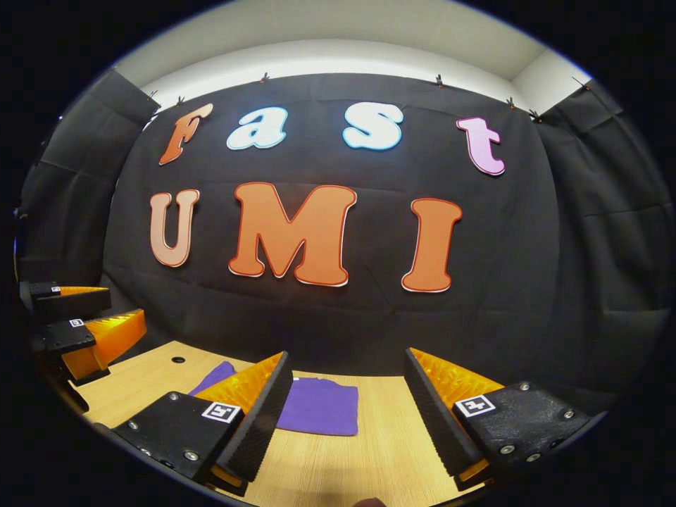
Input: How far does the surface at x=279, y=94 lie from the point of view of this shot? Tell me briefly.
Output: 25.1 in or so.
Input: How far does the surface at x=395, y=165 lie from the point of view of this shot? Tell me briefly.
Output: 23.4 in or so.
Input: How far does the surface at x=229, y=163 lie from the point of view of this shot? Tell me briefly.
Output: 24.9 in or so.
